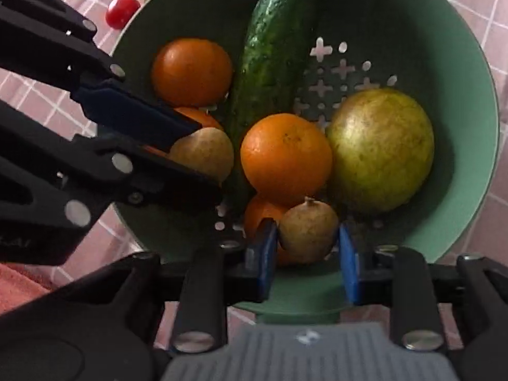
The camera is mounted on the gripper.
Hooking the green colander and towing it rightward across the picture would take it which way, toward the centre or away from the centre?
A) away from the centre B) toward the centre
A

Suppose a hand passes sideways just in front of the lens, blocking the green colander earlier than the red cherry tomato @ (122, 8). From which side, left or right, did it enter?
A) right B) left
A

Reading the image from right to left, which do you come to first, the yellow-green fruit @ (380, 135) or the red cherry tomato @ (122, 8)?
A) the yellow-green fruit B) the red cherry tomato
A

If the image were mirrored left-to-right, which side would the yellow-green fruit @ (380, 135) be on relative to the cucumber, left or right?
A) left B) right
A

